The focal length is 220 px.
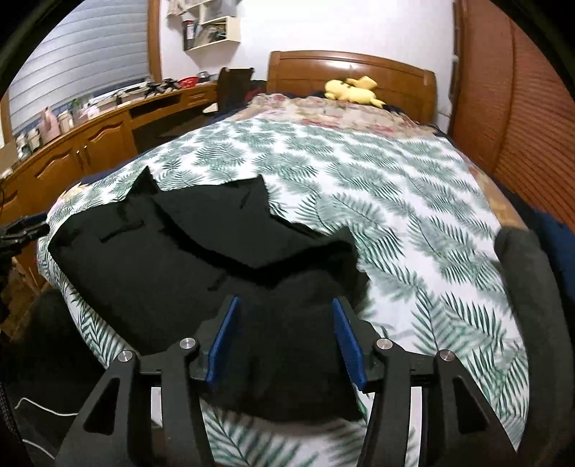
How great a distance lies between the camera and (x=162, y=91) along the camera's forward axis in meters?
1.192

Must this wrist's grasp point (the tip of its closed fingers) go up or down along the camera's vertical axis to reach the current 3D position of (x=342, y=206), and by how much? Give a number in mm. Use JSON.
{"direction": "up", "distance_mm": 107}

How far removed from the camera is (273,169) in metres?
0.527

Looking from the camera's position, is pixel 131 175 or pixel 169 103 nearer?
pixel 131 175

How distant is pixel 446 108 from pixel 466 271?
1.841 meters

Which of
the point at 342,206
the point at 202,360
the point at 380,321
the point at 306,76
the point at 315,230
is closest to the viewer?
the point at 202,360

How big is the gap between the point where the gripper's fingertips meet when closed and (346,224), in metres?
0.265

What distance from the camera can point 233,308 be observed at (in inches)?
4.25

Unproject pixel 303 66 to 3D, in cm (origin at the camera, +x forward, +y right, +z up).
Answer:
(141.5, 12.6, 145.3)

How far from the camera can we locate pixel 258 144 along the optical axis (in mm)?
683

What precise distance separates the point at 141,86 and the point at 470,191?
2.164m

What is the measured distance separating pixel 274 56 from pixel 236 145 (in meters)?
1.496

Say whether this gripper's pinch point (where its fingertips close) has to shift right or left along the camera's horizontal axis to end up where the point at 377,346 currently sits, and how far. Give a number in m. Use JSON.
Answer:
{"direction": "right", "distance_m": 0.033}

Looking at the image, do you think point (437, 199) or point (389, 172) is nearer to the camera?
point (437, 199)

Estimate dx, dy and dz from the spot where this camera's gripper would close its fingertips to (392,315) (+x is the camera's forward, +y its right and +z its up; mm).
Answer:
(102, 120, -47)

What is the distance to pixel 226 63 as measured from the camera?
5.228ft

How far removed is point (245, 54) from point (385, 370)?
2346mm

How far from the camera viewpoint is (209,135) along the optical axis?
0.804m

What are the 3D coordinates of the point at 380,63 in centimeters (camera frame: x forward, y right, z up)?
(121.5, 73.0, 141.5)

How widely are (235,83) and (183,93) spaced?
43.8 centimetres

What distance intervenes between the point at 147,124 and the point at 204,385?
1.611 m

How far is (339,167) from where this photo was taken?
549mm

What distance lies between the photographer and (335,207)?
405 mm

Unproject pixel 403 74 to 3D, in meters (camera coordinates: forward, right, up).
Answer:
(1.199, 0.901, 1.323)

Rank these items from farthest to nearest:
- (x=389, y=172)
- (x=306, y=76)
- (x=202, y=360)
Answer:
(x=306, y=76)
(x=389, y=172)
(x=202, y=360)

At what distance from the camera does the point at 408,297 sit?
251 mm

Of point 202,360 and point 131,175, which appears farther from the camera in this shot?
point 131,175
